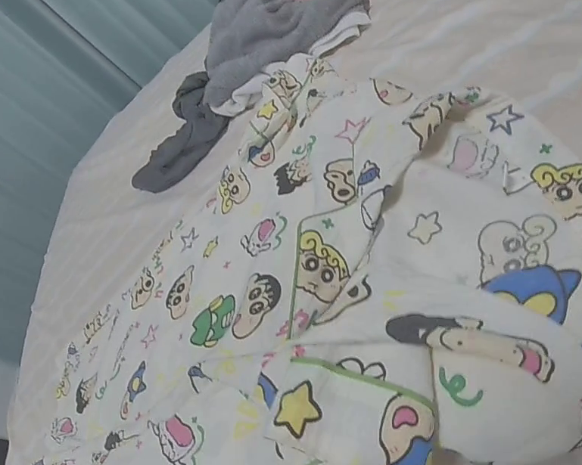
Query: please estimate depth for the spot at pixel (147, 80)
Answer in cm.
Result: About 152.6 cm.
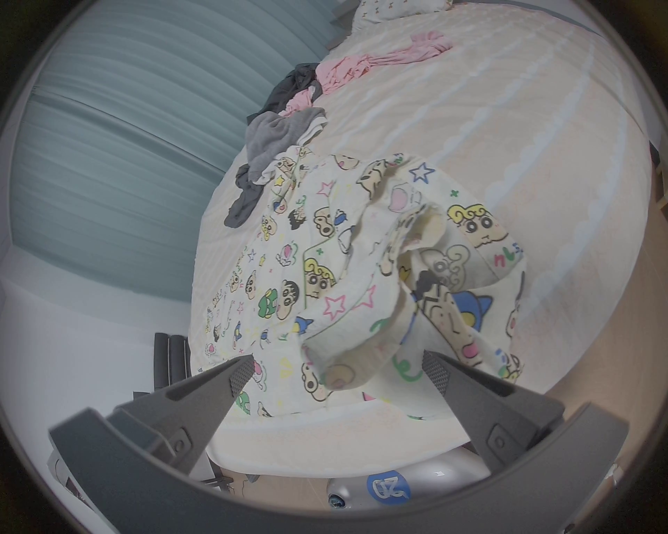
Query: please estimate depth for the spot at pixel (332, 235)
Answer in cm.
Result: About 20.5 cm.
